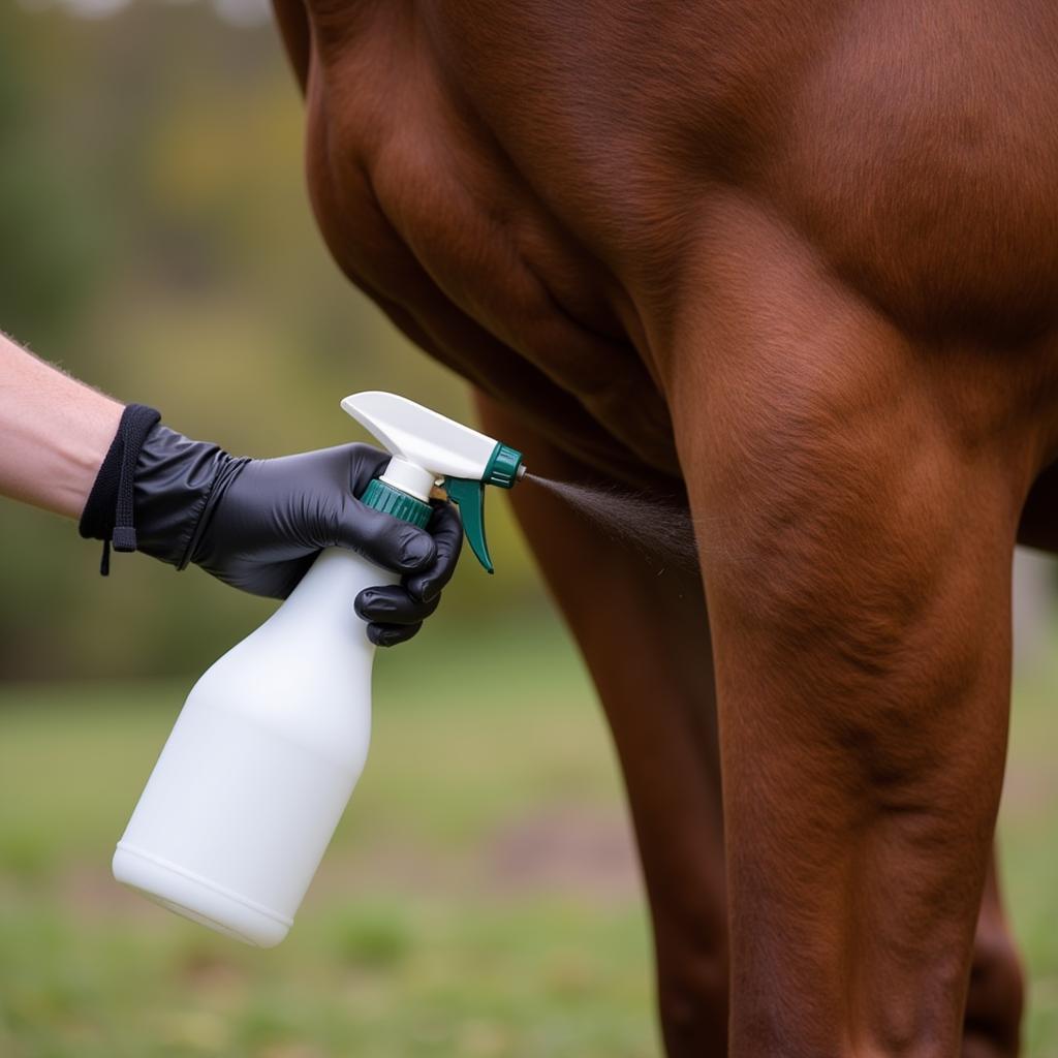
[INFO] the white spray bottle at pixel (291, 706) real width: 3 inches
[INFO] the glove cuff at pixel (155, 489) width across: 3 inches
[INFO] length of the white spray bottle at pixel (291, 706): 11 inches
